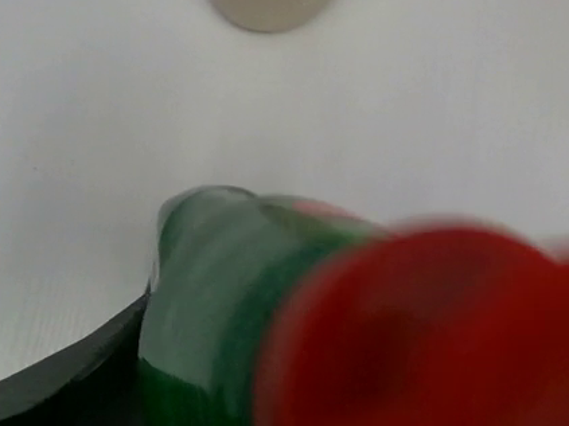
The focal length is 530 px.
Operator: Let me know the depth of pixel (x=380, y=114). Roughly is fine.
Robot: 10 inches.
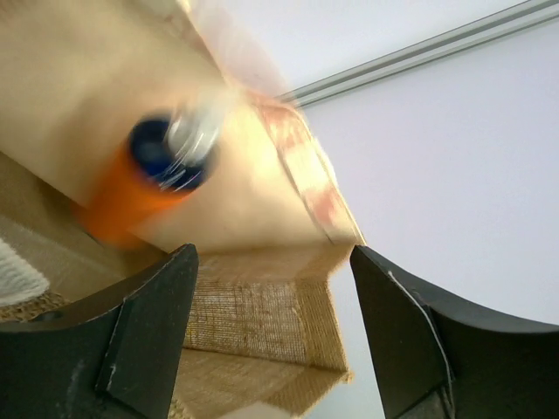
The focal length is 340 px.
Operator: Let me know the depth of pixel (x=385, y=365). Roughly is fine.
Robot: 4 inches.
